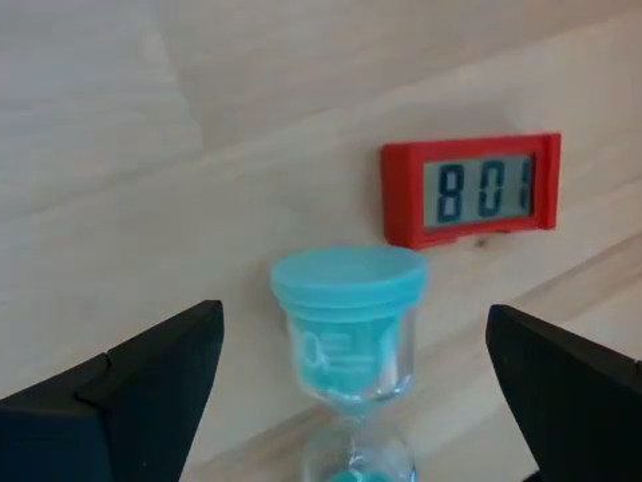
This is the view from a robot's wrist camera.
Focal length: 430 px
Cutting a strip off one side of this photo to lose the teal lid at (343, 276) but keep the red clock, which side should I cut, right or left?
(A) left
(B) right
A
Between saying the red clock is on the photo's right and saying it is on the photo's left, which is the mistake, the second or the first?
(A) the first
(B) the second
B
